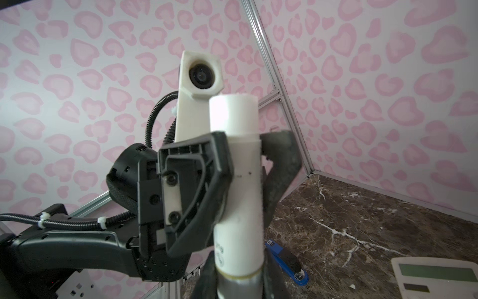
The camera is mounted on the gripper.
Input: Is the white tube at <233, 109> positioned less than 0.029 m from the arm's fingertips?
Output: No
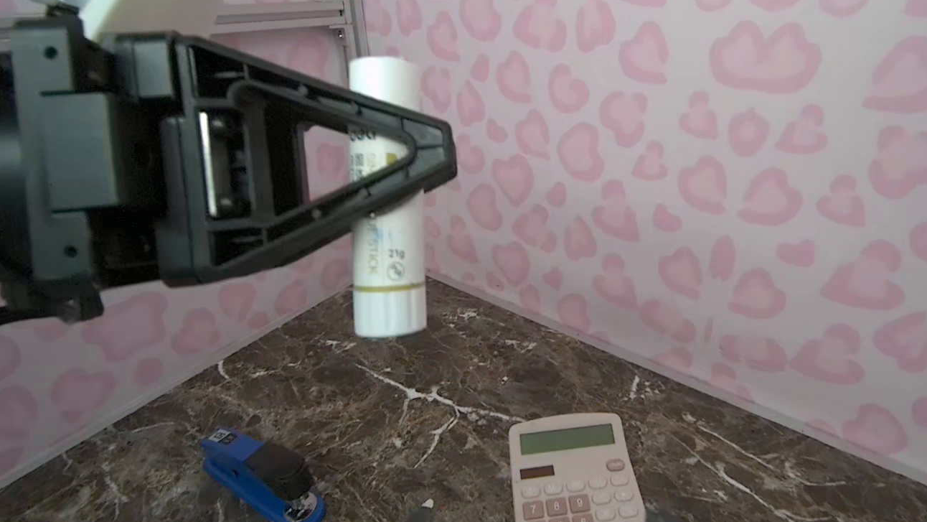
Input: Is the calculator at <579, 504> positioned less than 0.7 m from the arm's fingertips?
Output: Yes
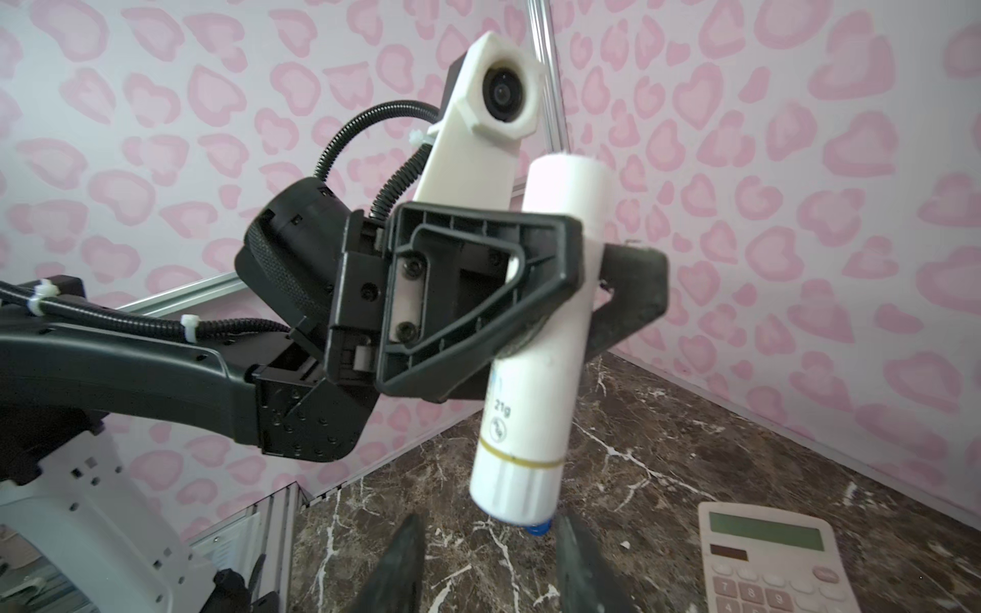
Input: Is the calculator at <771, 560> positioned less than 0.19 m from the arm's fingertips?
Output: No
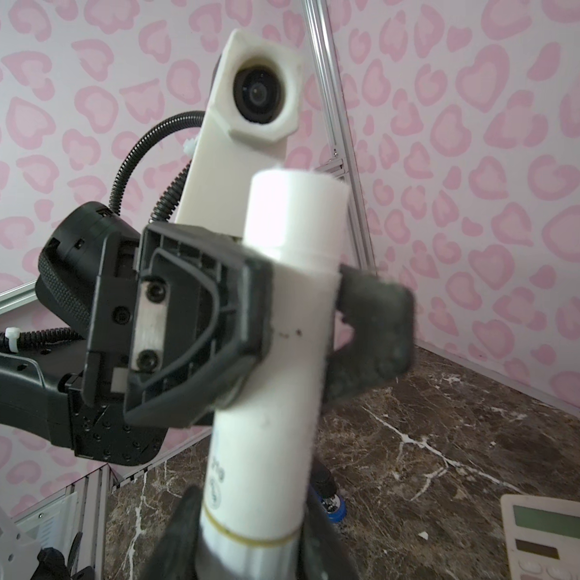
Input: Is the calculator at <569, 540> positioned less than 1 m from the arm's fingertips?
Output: Yes
